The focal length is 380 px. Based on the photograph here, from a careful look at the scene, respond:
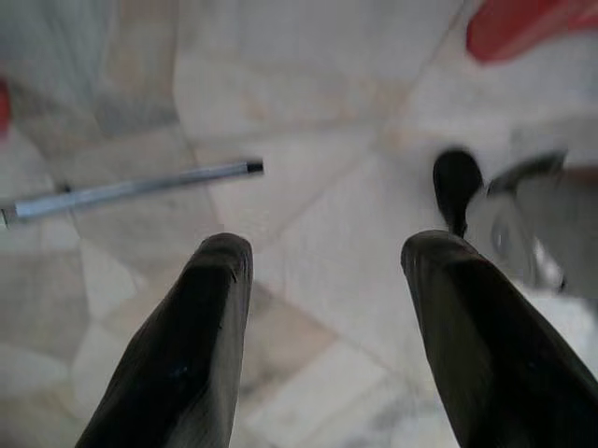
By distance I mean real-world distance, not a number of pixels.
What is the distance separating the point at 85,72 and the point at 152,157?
191mm

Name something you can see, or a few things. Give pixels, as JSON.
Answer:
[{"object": "thin grey rod", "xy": [130, 189]}]

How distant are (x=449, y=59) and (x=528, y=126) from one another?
0.158 meters

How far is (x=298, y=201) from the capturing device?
0.656 metres

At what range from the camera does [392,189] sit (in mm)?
627

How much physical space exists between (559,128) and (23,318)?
114.4 cm

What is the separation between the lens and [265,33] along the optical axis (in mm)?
603

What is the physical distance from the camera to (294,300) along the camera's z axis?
701 millimetres

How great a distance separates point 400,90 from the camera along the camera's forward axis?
1.945 ft

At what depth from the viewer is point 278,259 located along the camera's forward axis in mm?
688

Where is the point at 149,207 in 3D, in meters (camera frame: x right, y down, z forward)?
(-0.292, -0.027, 0.711)

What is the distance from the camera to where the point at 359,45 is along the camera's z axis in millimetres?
587

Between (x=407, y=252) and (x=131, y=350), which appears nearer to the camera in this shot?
(x=131, y=350)

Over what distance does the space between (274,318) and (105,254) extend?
370mm

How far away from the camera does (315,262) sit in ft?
2.219

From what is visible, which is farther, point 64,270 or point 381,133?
point 64,270

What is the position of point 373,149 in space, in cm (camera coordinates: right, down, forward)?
(11.3, -11.8, 61.8)

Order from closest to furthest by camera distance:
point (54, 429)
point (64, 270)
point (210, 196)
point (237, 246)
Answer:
1. point (237, 246)
2. point (210, 196)
3. point (64, 270)
4. point (54, 429)
